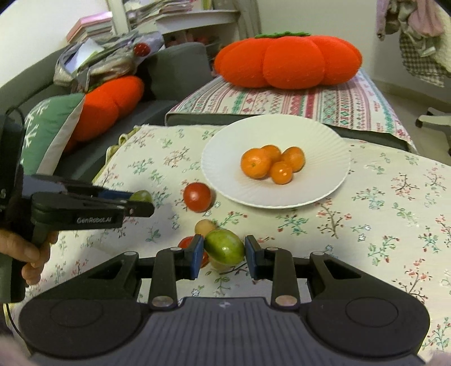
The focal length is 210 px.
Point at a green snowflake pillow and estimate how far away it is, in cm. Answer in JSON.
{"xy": [50, 122], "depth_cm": 30.9}
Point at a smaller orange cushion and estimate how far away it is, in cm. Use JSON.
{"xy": [126, 90], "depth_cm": 48.2}
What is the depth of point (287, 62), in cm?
32.3
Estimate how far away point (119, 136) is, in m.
0.466
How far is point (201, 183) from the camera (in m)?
0.283
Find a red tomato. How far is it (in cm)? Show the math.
Location: (196, 193)
Edges: (197, 182), (197, 212)
Apparent size = 212 − 182 = 30 px
Actual size ≈ 4.0 cm
Depth = focal length × actual size / apparent size = 210 × 4.0 / 30 = 28.0 cm
